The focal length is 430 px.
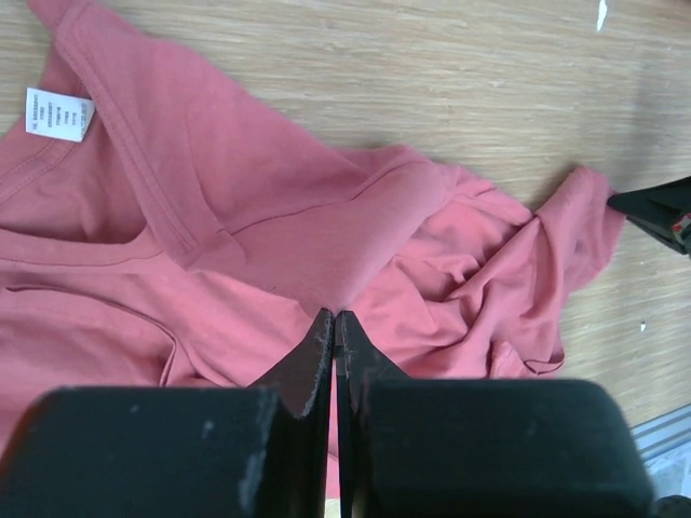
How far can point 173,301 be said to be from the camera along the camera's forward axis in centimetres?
30.5

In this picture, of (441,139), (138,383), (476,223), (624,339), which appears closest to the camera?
(138,383)

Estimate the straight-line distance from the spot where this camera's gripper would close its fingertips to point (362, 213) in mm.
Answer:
177

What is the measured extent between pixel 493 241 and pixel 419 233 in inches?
3.73

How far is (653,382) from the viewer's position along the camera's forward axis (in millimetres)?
589

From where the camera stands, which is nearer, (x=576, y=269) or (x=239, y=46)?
(x=239, y=46)

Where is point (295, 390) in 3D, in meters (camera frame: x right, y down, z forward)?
(-0.009, 0.023, 0.076)

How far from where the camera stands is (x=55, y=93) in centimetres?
25.3

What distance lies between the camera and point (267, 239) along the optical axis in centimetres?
30.8

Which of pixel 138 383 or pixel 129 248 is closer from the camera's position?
pixel 129 248

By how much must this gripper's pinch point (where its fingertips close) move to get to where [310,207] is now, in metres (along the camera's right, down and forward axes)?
(-0.024, -0.059, 0.170)

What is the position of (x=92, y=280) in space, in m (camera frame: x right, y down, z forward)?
(-0.170, 0.012, 0.281)

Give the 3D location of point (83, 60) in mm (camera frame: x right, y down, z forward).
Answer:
(-151, -115, 241)

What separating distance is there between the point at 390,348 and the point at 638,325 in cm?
37.5

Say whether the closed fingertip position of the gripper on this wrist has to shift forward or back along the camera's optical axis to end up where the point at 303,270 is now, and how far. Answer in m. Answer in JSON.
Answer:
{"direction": "forward", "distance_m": 0.154}

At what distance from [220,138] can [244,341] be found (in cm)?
15.3

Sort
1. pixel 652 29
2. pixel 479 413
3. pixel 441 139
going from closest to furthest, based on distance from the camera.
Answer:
1. pixel 479 413
2. pixel 441 139
3. pixel 652 29

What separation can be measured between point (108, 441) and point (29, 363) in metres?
0.31

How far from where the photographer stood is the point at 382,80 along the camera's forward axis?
0.34m

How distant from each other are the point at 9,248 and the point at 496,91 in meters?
0.39

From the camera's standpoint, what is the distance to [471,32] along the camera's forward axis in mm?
361

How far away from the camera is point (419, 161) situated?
1.095 ft

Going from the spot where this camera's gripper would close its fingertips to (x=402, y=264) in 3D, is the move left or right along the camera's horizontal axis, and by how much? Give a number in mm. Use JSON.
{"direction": "right", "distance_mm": 52}

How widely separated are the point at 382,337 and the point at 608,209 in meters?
0.29

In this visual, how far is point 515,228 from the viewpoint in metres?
0.42

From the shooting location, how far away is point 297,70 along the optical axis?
1.012ft

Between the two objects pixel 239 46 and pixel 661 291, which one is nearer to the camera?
pixel 239 46
